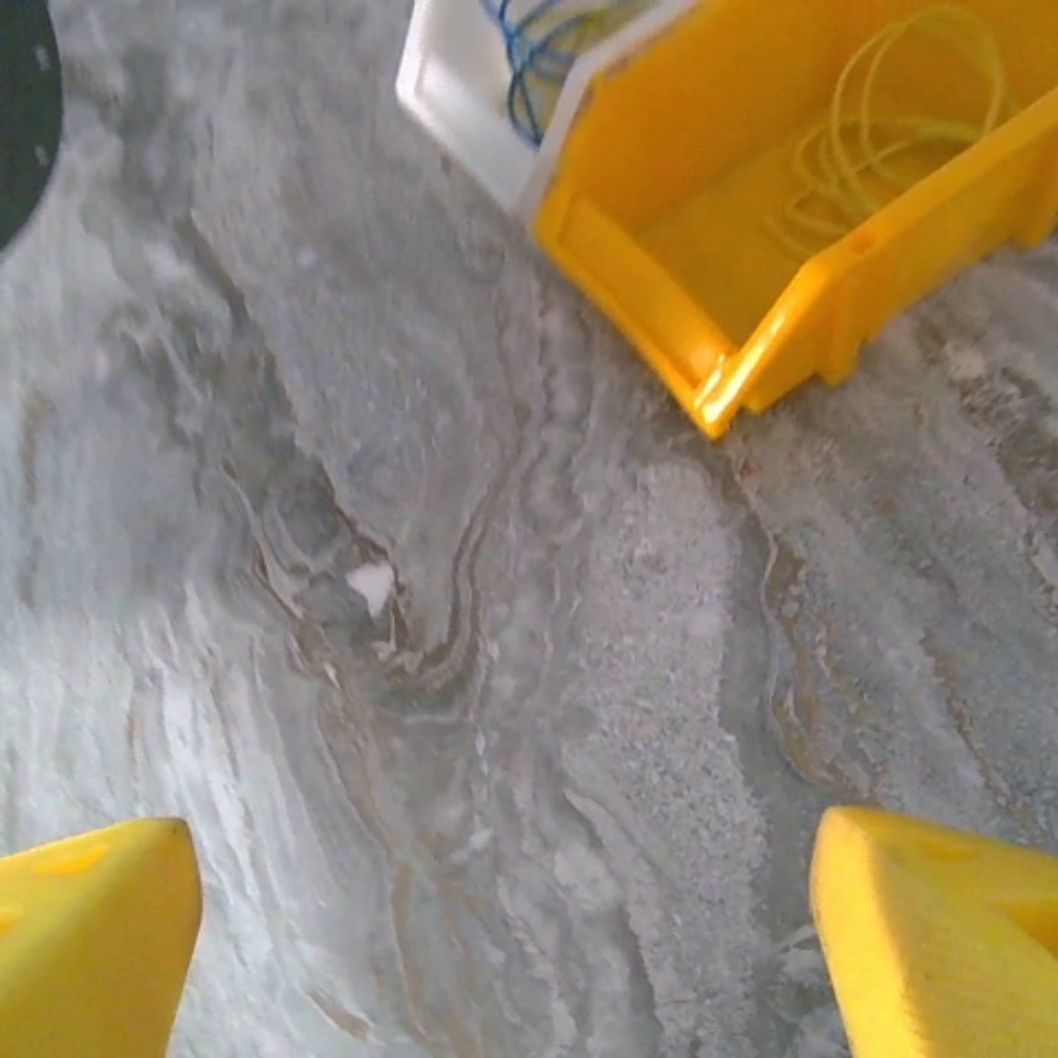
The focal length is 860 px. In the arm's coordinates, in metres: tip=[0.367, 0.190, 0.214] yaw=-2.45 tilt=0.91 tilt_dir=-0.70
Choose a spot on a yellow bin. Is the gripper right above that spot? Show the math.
Yellow bin: at (673, 181)
Spot straight below the gripper: (652, 912)
Error right in the image ≈ 0.035 m
Error up in the image ≈ 0.273 m
Image right, in the arm's axes = (cos(yaw), sin(yaw)) = (cos(-2.45), sin(-2.45)) = (-0.770, -0.638)
Image up, in the arm's axes = (-sin(yaw), cos(yaw)) = (0.638, -0.770)
Move = error right · image right + error up · image up = 0.035 · (-0.770, -0.638) + 0.273 · (0.638, -0.770) = (0.147, -0.233) m
Target = tip + move = (0.367, 0.190) + (0.147, -0.233) = (0.514, -0.043) m
Length of the move = √(0.147² + (-0.233)²) = 0.275 m
Lined up (within 0.02 m)? 0.275 ≥ 0.02, so no
